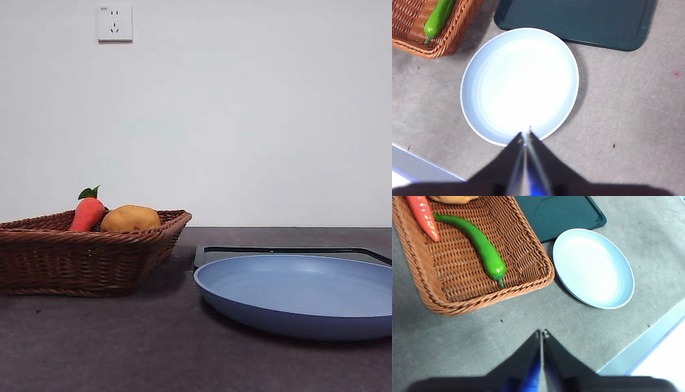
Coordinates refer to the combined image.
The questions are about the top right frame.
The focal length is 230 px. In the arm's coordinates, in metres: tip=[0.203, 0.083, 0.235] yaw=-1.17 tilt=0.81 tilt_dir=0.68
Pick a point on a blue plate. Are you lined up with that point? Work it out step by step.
Blue plate: at (475, 120)
Spot straight below the gripper: (568, 175)
Error right in the image ≈ -0.153 m
Error up in the image ≈ 0.089 m
Image right, in the arm's axes = (cos(yaw), sin(yaw)) = (cos(-1.17), sin(-1.17)) = (0.390, -0.921)
Image up, in the arm's axes = (-sin(yaw), cos(yaw)) = (0.921, 0.390)
Move = error right × image right + error up × image up = -0.153 × (0.390, -0.921) + 0.089 × (0.921, 0.390) = (0.022, 0.176) m
New position = tip + move = (0.203, 0.083) + (0.022, 0.176) = (0.225, 0.259) m
Length of the move = √(0.022² + 0.176²) = 0.177 m
Lined up (within 0.02 m)? 0.177 ≥ 0.02, so no
